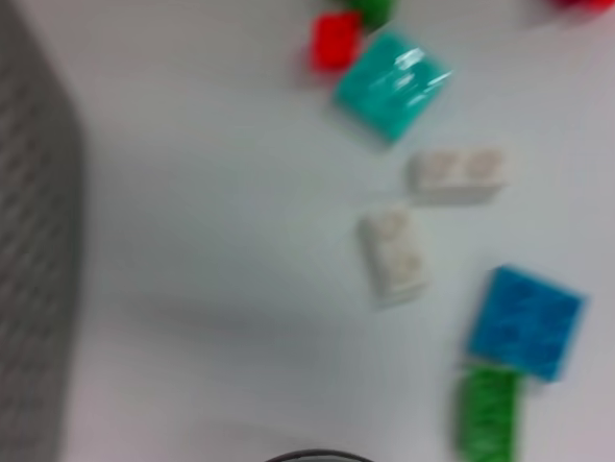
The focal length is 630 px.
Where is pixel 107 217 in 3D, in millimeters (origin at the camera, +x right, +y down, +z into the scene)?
(-76, -5, 241)

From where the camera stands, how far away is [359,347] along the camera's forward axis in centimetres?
23.0

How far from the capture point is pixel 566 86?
0.834ft

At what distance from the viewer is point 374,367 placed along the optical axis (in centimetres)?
22.9

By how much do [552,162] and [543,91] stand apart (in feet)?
0.10

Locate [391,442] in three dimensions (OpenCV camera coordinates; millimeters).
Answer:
(29, 74, 223)

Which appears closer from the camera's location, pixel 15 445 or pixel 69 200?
pixel 15 445

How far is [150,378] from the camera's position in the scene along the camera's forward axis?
227 mm

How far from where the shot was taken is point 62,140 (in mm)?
200

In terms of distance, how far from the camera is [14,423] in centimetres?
16.8

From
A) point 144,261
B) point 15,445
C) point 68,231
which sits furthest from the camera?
point 144,261

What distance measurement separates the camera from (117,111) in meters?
0.25

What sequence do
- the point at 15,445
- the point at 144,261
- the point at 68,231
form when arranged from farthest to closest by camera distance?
the point at 144,261
the point at 68,231
the point at 15,445

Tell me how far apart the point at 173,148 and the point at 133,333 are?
72 mm

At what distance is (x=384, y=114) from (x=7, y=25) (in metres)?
0.13

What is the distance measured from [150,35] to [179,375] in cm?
13.6

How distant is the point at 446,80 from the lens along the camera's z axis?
25.4cm

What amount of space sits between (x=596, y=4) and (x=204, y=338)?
0.661 feet

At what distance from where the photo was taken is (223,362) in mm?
228

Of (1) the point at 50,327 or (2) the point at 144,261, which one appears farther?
(2) the point at 144,261

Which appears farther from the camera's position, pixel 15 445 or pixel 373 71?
pixel 373 71

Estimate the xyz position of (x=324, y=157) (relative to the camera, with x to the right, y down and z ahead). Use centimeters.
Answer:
(0.7, -2.8, 24.7)

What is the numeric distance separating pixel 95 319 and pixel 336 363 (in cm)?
8.9
